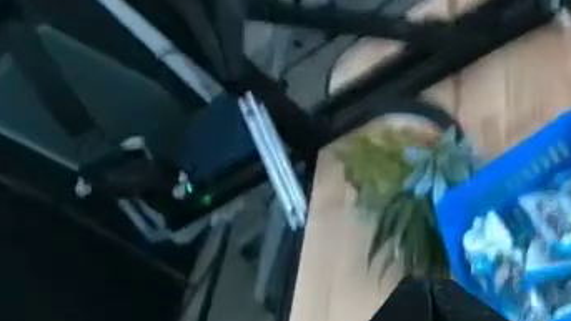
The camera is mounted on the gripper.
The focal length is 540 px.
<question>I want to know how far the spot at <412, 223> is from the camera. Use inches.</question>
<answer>About 15.3 in</answer>
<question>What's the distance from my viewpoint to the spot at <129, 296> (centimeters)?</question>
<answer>About 230.2 cm</answer>
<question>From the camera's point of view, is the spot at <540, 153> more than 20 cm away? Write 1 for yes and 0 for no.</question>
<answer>1</answer>
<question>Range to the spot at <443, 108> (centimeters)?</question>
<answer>About 52.1 cm</answer>
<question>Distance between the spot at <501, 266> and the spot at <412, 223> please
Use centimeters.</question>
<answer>About 9.2 cm</answer>
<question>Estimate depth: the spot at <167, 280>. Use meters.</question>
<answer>About 2.465 m</answer>
